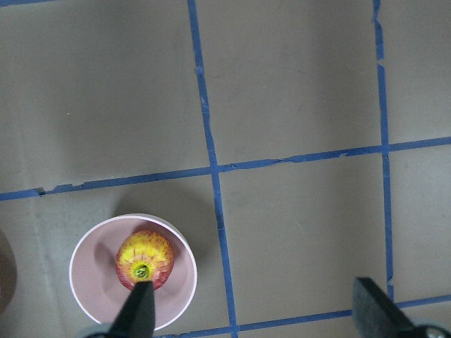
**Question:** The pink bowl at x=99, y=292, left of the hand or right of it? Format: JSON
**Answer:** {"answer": "left"}

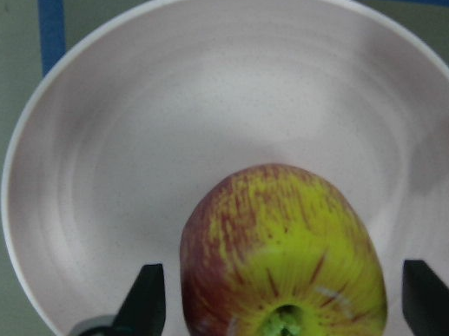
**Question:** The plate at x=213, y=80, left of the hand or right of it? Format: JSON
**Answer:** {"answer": "left"}

